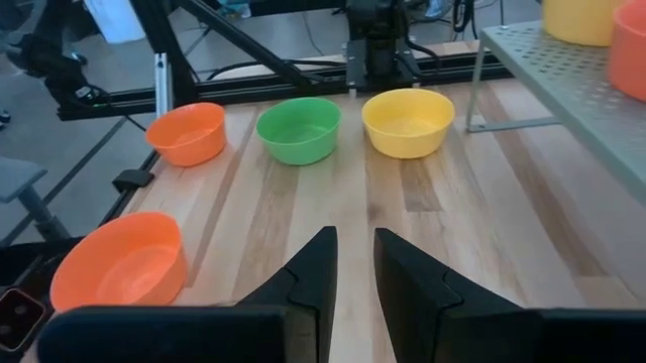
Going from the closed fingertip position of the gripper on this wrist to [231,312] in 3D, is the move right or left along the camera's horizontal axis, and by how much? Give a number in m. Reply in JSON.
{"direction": "left", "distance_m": 0.021}

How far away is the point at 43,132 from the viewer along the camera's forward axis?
2365 millimetres

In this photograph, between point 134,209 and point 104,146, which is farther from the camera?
point 104,146

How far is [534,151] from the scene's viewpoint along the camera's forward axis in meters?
0.409

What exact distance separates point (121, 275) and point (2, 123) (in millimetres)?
3244

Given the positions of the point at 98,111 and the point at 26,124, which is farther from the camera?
the point at 26,124

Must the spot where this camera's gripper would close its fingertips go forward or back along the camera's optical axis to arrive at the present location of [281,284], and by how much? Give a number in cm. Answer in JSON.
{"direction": "back", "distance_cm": 4.2}

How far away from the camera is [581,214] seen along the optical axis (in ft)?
1.089

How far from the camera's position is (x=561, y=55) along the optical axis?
0.983 feet

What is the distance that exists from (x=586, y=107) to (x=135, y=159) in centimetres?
57.3

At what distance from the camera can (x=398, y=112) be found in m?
0.481

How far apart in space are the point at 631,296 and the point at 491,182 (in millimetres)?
160

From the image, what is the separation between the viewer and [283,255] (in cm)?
34.5

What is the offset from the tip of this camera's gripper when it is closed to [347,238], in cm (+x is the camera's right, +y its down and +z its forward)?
(1.2, 3.9, 24.1)

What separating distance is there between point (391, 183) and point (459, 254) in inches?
4.79

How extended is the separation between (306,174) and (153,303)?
0.225 meters

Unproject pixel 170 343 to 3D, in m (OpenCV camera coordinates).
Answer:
(-0.018, 0.018, 0.037)

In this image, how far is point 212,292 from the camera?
1.059 ft

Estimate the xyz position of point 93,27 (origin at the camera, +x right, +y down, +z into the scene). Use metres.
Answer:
(-2.599, -1.753, 3.634)

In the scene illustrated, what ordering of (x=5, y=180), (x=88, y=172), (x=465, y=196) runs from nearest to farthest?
1. (x=465, y=196)
2. (x=5, y=180)
3. (x=88, y=172)

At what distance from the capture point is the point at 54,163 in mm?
2029

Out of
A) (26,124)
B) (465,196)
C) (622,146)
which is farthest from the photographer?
(26,124)

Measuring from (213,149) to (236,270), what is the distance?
211mm

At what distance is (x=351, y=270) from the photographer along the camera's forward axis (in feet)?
1.052

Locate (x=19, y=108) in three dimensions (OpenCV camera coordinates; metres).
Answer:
(-2.593, -0.646, 2.758)

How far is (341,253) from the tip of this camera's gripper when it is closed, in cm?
23.4

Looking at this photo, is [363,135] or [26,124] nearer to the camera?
[363,135]
